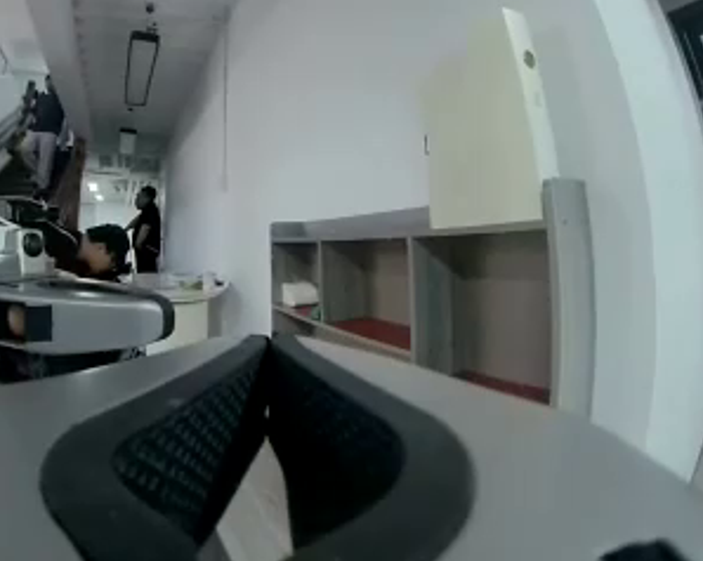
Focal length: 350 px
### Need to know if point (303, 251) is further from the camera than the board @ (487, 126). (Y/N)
Y

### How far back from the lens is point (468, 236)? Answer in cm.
Close to 69.8 centimetres.

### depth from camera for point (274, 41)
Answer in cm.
About 134.6 centimetres.

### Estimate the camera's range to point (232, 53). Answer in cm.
Somewhere near 187.3 centimetres.

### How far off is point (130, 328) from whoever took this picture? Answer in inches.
Point (130, 328) sits about 6.8 inches away.

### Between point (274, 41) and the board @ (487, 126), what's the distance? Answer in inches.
Around 51.4 inches.

